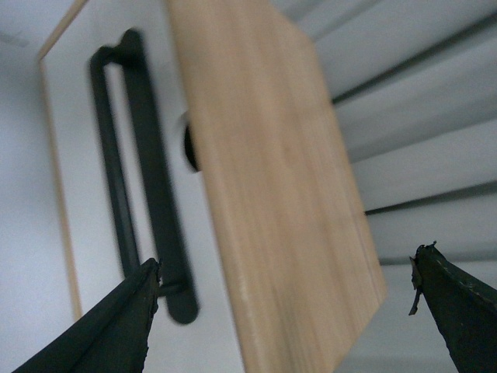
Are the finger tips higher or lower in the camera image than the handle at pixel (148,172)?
Lower.
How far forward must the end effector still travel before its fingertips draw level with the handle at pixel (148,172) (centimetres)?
Around 10.6 centimetres.
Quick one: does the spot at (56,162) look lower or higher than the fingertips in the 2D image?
Higher.
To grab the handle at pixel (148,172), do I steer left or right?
Left.
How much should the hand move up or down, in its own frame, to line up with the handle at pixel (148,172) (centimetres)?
Down 2.2 centimetres.
